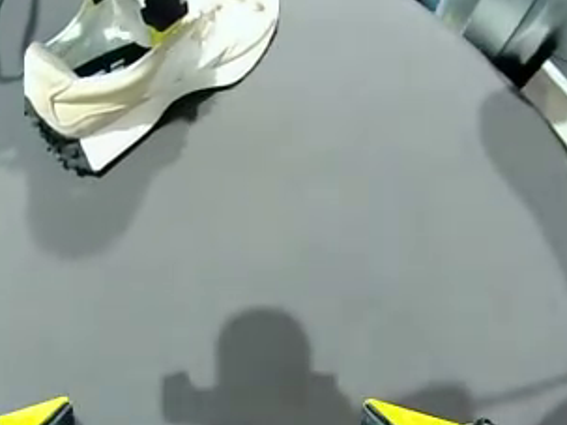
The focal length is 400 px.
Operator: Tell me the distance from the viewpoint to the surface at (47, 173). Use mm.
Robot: 320
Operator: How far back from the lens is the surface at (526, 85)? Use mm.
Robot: 773
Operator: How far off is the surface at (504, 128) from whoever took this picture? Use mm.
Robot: 408
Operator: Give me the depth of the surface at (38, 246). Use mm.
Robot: 292
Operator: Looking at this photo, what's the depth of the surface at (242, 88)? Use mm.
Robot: 377
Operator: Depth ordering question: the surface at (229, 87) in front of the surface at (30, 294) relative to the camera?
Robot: Nope
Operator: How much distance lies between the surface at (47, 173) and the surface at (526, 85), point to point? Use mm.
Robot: 951
